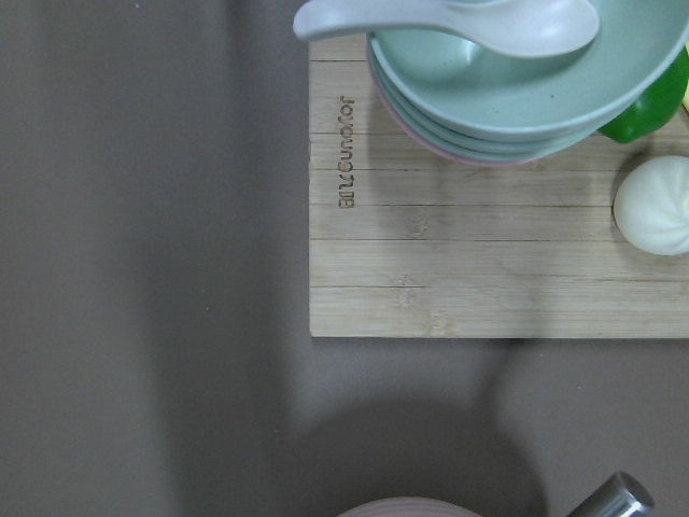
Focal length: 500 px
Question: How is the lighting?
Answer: Dim, with soft shadows.

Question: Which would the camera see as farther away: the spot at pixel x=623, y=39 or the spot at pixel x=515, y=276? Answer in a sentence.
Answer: Measured from the camera, the farther of the spot at pixel x=623, y=39 and the spot at pixel x=515, y=276 is the spot at pixel x=515, y=276.

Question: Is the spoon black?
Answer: No, the spoon is white.

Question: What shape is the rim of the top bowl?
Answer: Round

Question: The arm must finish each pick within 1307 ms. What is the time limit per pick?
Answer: The time limit per pick is 1307 ms.

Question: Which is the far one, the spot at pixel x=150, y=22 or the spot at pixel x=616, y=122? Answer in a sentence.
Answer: Between the spot at pixel x=150, y=22 and the spot at pixel x=616, y=122, the greater distance from the camera belongs to the spot at pixel x=150, y=22.

